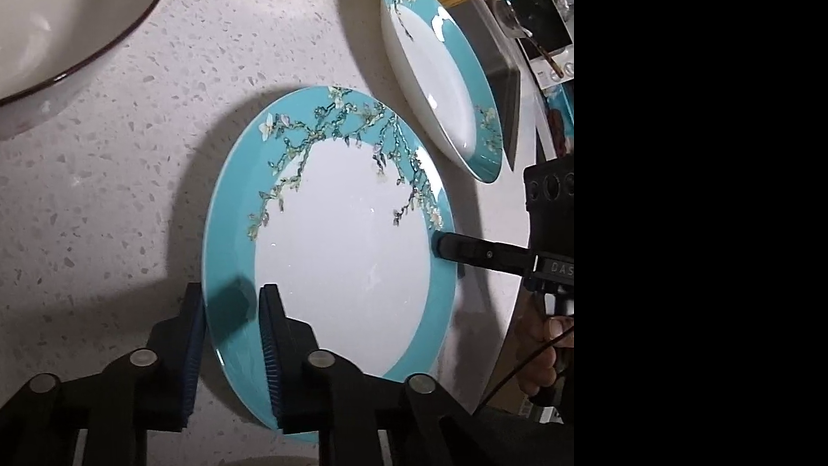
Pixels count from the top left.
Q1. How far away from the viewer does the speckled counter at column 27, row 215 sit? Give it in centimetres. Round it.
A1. 9

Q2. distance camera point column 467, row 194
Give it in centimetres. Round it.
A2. 28

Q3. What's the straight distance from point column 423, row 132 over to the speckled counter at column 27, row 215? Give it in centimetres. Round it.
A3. 26

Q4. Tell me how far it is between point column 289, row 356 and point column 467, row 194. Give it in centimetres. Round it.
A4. 27

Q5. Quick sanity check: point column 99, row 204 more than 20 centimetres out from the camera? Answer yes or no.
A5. No

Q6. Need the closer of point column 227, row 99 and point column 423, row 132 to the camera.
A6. point column 227, row 99

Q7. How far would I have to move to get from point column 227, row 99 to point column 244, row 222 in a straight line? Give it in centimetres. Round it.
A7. 6

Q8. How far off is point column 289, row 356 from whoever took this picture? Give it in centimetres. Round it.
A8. 8

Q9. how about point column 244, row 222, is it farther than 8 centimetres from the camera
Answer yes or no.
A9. Yes

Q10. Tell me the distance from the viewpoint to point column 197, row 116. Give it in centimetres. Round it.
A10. 14

